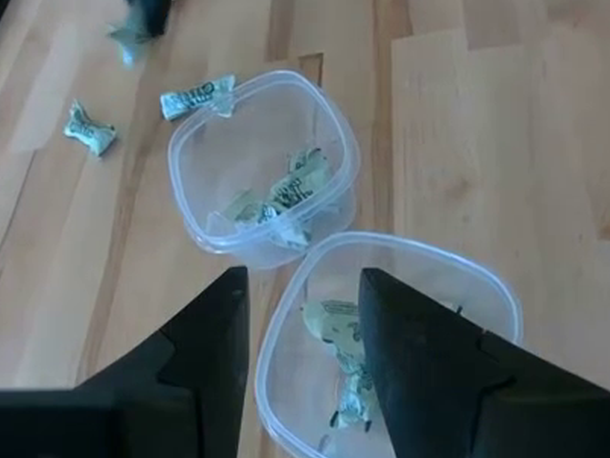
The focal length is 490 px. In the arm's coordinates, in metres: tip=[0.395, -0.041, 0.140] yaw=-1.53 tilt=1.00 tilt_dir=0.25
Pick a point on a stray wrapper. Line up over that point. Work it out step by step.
Stray wrapper: pixel (93, 132)
Where the gripper would land: (379, 413)
Error right in the image ≈ -0.174 m
Error up in the image ≈ 0.199 m
Image right, in the arm's axes = (cos(yaw), sin(yaw)) = (cos(-1.53), sin(-1.53)) = (0.041, -0.999)
Image up, in the arm's axes = (-sin(yaw), cos(yaw)) = (0.999, 0.041)
Move = error right * image right + error up * image up = -0.174 * (0.041, -0.999) + 0.199 * (0.999, 0.041) = (0.192, 0.182) m
Goal = tip + move = (0.395, -0.041) + (0.192, 0.182) = (0.587, 0.141) m
Distance to move = sqrt(0.192^2 + 0.182^2) = 0.265 m
Lined up before the move (within 0.02 m)? 0.265 >= 0.02, so no
